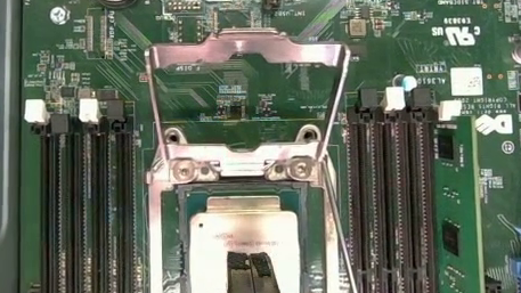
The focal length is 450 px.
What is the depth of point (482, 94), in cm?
18.6
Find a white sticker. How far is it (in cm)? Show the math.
Location: (467, 83)
Endpoints: (450, 82), (482, 82)
Apparent span = 482 - 450 = 32 px
Physical span ≈ 1.4 cm
Depth = focal length · physical span / apparent span = 450 · 1.4 / 32 = 19.7 cm
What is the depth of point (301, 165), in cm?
18.0
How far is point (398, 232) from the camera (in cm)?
17.9
